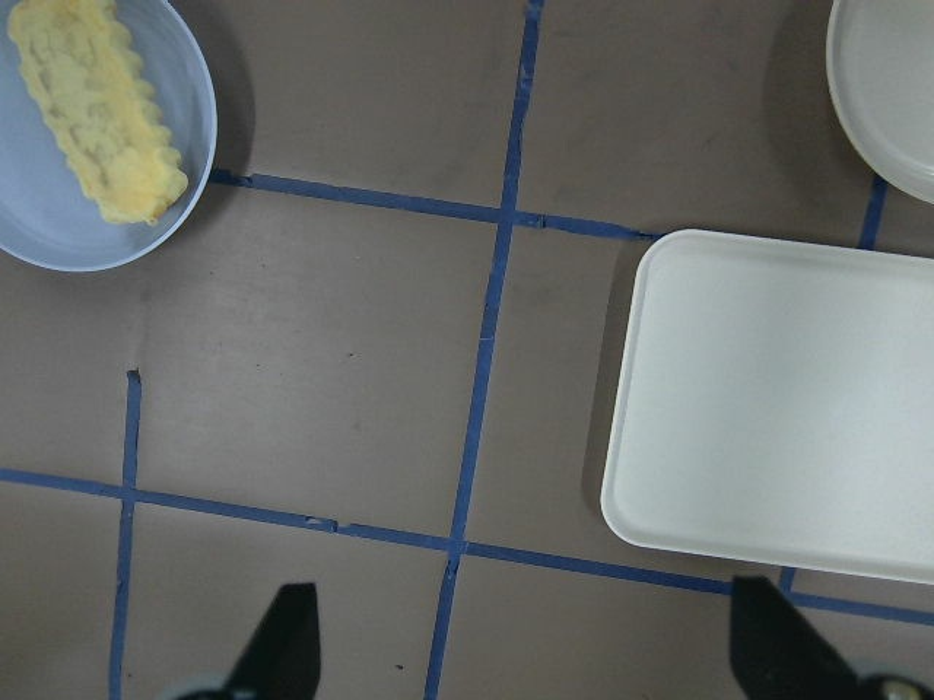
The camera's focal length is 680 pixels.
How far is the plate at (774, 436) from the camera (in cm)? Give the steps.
True size ~ 22.1 cm
Edge pixels: (764, 562), (804, 244)
Size in the image = sqrt((804 - 764)**2 + (562 - 244)**2) = 321 px
Distance from the camera = focal length * true size / size in the image = 680 * 22.1 / 321 = 46.8 cm
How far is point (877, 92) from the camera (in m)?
0.422
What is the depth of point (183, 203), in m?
0.454
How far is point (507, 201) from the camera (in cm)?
45.2
